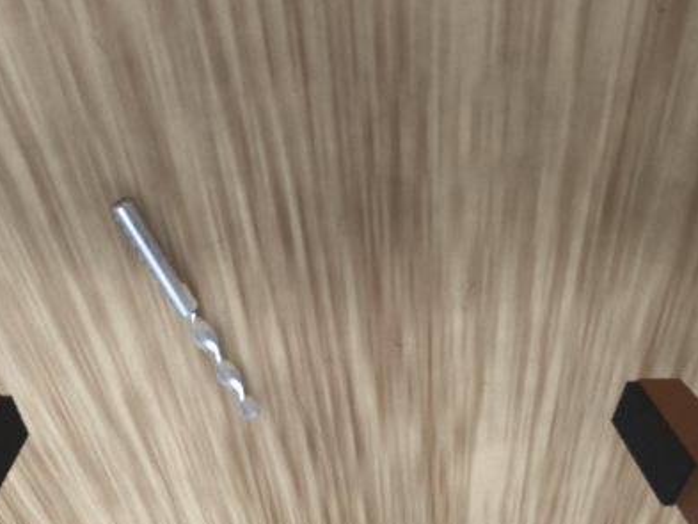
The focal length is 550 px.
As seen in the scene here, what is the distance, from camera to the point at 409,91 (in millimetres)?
105

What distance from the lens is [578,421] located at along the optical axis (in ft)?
0.501

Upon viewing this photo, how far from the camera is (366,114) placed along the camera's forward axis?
0.350 feet

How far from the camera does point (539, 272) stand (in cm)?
12.7

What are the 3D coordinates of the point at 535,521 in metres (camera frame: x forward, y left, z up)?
(0.176, -0.059, -0.083)

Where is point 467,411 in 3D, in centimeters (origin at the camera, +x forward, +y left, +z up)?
(14.9, -3.2, -4.1)

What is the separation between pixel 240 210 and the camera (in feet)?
0.381

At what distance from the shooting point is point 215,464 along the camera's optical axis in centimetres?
15.8

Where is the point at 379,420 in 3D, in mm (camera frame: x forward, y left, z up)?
(150, -8, -44)

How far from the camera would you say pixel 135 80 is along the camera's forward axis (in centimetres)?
10.2

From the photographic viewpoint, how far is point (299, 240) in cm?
12.0

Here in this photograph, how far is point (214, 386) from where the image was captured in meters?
0.142
